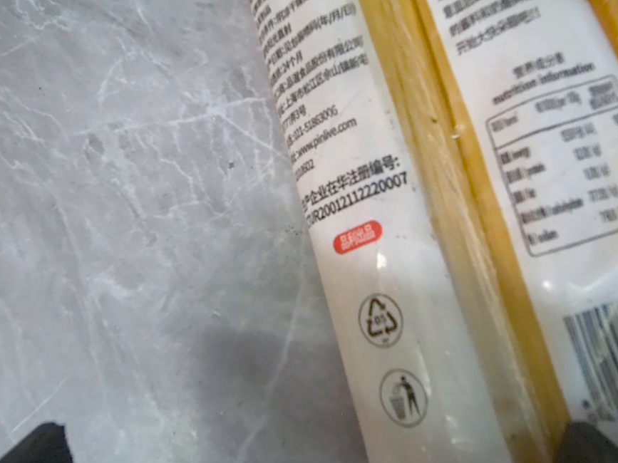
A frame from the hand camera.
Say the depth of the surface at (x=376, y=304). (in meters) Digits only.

0.107

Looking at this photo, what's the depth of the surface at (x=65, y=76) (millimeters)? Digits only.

159

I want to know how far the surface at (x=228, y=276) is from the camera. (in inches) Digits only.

5.7

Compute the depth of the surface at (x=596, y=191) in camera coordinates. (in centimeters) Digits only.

9.2

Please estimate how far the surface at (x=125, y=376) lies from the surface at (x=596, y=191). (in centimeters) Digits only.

13.0

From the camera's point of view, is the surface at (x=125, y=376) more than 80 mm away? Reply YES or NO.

YES

